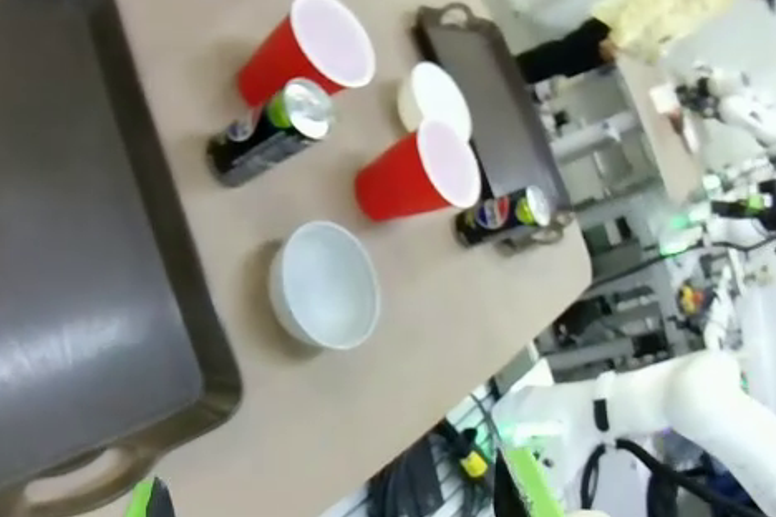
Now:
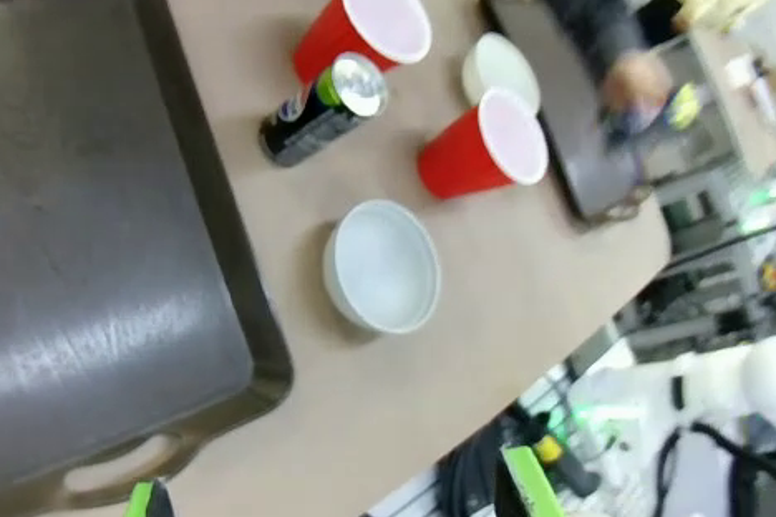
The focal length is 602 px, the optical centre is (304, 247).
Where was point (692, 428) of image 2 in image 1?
[615, 444]
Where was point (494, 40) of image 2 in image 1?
[429, 68]
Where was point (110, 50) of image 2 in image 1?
[66, 66]
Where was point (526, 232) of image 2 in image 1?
[456, 254]
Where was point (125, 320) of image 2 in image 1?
[79, 334]
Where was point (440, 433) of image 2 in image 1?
[378, 445]
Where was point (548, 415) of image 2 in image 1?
[474, 431]
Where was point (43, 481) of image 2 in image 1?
[4, 493]
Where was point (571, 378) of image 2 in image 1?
[494, 397]
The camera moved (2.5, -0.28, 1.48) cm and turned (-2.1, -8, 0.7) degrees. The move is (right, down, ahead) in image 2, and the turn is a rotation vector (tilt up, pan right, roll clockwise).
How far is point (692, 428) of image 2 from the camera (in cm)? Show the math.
Match in image 1: (615, 444)
Lens distortion: too large to triangulate
Depth by eye ≈ 79.0 cm
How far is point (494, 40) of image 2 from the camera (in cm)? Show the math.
Match in image 1: (429, 68)
Lens distortion: too large to triangulate
Depth by eye ≈ 68.7 cm
